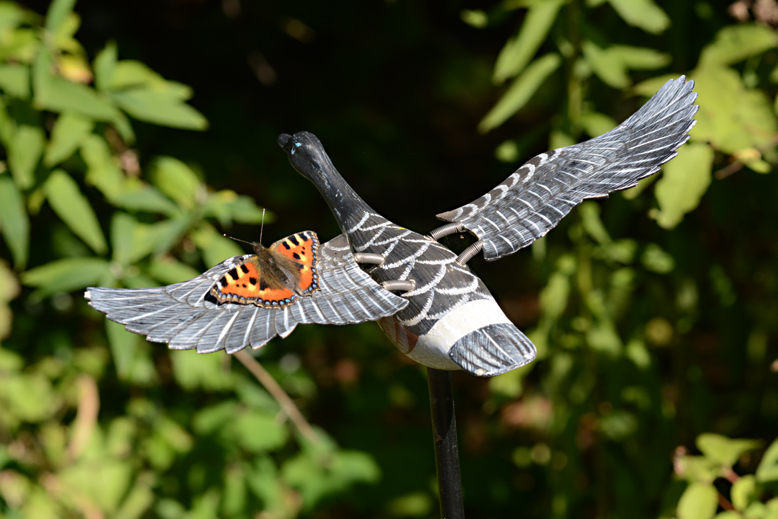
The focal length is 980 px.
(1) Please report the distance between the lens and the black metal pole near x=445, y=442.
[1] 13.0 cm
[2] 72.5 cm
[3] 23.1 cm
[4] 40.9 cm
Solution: [4] 40.9 cm
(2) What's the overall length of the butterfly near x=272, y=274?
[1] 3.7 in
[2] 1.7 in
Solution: [2] 1.7 in
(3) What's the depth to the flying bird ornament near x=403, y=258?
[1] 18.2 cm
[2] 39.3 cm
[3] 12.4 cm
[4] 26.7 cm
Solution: [2] 39.3 cm
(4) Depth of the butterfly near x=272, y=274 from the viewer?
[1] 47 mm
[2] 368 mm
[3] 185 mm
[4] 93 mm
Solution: [2] 368 mm
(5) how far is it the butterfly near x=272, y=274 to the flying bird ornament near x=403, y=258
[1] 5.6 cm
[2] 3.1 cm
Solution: [1] 5.6 cm
